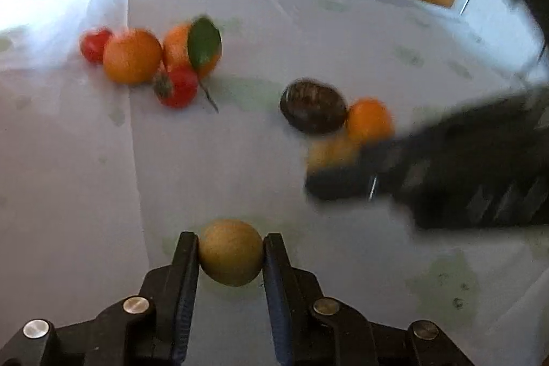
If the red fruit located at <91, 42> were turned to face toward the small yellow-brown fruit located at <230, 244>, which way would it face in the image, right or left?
Right.

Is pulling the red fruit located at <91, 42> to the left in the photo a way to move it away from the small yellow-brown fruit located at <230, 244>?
Yes.

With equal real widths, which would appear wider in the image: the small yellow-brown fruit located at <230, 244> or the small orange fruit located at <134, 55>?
The small yellow-brown fruit.

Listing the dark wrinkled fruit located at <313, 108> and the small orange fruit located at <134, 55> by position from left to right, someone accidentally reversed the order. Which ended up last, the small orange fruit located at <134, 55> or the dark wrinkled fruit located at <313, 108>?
The small orange fruit.

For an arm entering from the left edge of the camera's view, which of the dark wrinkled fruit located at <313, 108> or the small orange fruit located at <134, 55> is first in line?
The small orange fruit.

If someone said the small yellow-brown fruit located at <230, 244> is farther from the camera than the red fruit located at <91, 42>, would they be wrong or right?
Wrong.

